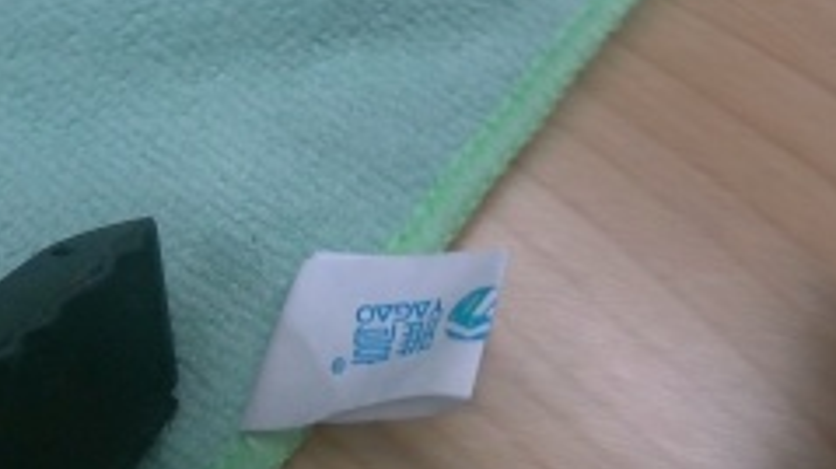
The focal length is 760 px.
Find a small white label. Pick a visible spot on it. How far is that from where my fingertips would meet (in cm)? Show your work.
Where the fingertips would meet: pixel (534, 246), depth ≈ 11.2 cm
Small white label: pixel (390, 316), depth ≈ 9.8 cm
Forward = object depth - fingertip depth = 9.8 - 11.2 = -1.4 cm
Right of the fingertips ≈ -2.0 cm
Down from the fingertips ≈ 0.8 cm
Total distance = √(forward² + right² + down²) = √((-1.4)² + (-2.0)² + 0.8²) = 2.6 cm
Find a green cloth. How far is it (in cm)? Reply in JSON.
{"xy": [225, 8], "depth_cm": 11.6}
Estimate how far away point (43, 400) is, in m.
0.063
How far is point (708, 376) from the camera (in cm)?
10.0
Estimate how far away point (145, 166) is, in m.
0.107
